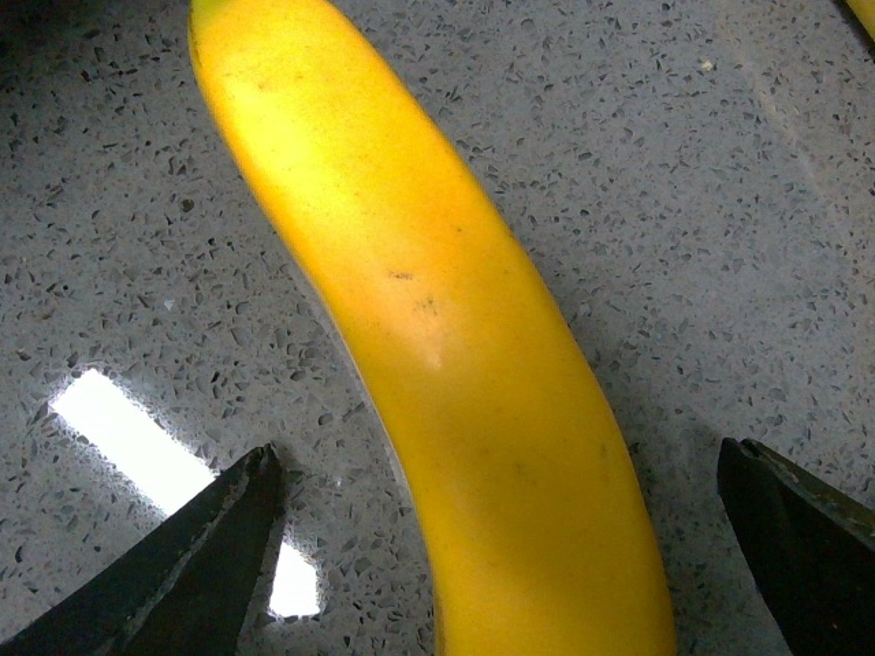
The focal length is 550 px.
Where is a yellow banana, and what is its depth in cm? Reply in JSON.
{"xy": [484, 390], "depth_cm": 7.9}
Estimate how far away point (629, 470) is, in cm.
8.4
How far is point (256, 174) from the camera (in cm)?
9.1
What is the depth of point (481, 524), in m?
0.08
